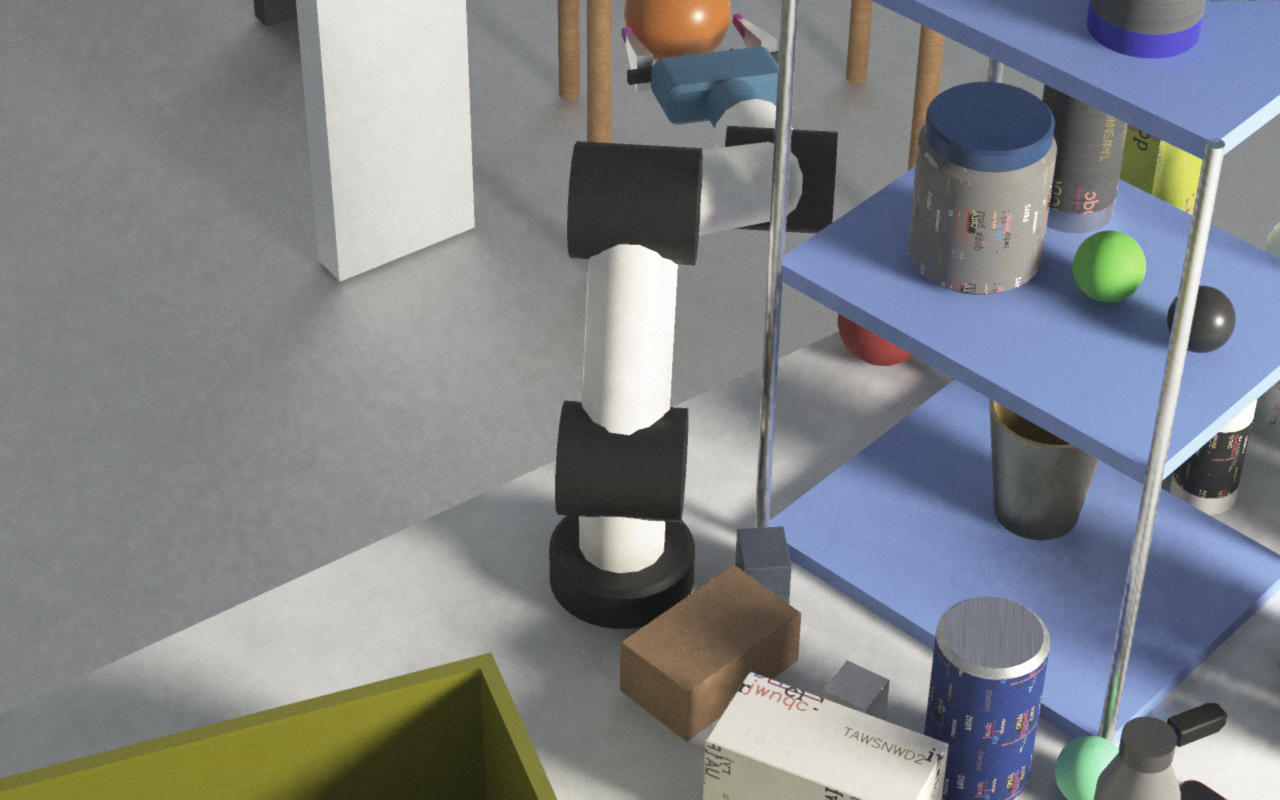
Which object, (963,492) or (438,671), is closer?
(438,671)

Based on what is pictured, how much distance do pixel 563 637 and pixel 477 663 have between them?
188 millimetres

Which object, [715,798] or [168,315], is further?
[168,315]

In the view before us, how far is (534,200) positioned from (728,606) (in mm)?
1683

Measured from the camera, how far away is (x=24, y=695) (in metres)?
2.658

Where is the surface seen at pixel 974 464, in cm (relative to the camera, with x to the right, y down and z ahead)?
(22.8, 4.4, 181.3)

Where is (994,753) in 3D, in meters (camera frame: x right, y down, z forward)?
(0.208, 0.207, 1.560)

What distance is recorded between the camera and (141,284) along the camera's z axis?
3.159 m

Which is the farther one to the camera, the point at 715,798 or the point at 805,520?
the point at 805,520

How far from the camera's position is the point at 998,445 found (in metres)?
1.718

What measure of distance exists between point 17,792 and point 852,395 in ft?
2.267

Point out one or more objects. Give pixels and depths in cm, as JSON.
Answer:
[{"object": "block", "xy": [765, 558], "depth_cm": 170.7}, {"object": "jar", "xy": [982, 188], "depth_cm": 153.6}]

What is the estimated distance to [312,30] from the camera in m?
2.945

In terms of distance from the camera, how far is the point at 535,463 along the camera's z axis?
115.20 inches

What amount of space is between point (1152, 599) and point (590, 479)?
0.378m

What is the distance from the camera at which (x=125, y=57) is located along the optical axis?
11.561 feet

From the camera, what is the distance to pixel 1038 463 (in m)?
1.701

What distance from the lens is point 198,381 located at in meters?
3.026
